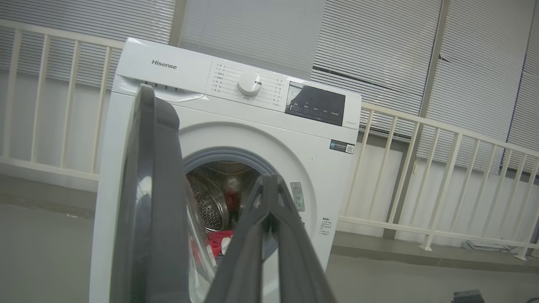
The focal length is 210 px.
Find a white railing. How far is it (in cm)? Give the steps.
Pixel: (367, 220)
Endpoints: (435, 235), (463, 129)
Size in the image = sqrt((463 - 435)^2 + (235 - 129)^2) = 110 px
Real size ≈ 86.7 cm
Depth = focal length * real size / size in the image = 210 * 86.7 / 110 = 165.5 cm
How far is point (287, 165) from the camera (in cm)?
53.1
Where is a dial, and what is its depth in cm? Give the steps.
Pixel: (249, 81)
Endpoints: (246, 95), (252, 72)
Size in the image = sqrt((252 - 246)^2 + (95 - 72)^2) = 24 px
Real size ≈ 5.6 cm
Depth = focal length * real size / size in the image = 210 * 5.6 / 24 = 49.0 cm
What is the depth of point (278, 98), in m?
0.49
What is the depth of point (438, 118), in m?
1.53
